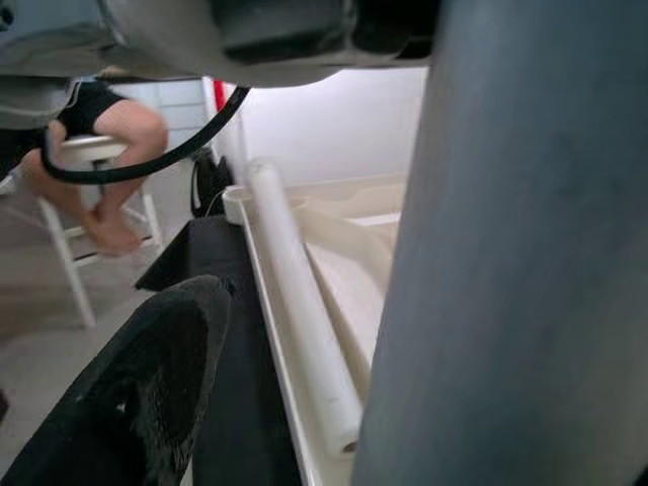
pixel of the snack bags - Not in frame
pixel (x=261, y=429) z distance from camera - 22 centimetres
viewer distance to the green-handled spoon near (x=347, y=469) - No green-handled spoon in this image
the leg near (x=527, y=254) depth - 7 centimetres
